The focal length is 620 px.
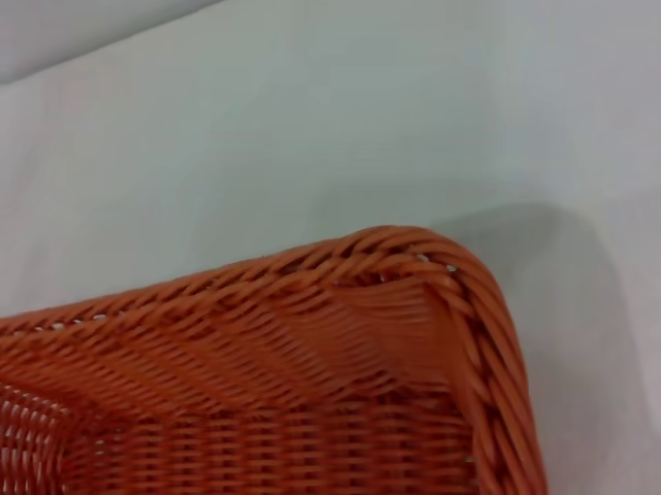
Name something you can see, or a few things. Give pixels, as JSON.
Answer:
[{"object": "basket", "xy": [311, 352]}]

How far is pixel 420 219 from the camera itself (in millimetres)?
318

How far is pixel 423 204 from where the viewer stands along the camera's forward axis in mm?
320

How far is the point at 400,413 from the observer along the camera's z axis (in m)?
0.28

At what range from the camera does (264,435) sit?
30.5 centimetres

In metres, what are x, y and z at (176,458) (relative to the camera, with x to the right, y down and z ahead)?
(-0.085, 0.111, 0.332)

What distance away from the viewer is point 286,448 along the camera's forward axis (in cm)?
29.9

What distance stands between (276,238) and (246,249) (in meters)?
0.02

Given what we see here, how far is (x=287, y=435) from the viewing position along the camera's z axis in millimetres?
301

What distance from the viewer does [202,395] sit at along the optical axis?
31.1 cm

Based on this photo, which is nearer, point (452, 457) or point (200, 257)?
point (452, 457)

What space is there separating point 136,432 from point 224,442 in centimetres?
6.3

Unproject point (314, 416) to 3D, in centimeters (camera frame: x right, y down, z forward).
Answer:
(-1.1, 7.9, 29.6)

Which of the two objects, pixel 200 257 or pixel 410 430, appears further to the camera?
pixel 200 257

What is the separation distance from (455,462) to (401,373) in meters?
0.04

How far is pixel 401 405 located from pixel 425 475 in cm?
3.0

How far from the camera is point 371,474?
27.3 centimetres
